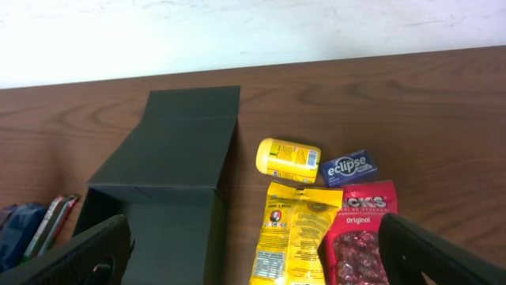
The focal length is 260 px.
Please estimate the fingertips' distance from the red bag at pixel column 369, row 199. approx. 12.9 inches
In the direction the gripper is pointing, how far off is the yellow packet at pixel column 301, row 209? approx. 8.3 inches
Give the lateral move that would center the gripper on the yellow packet at pixel column 301, row 209. 2.7 inches to the right
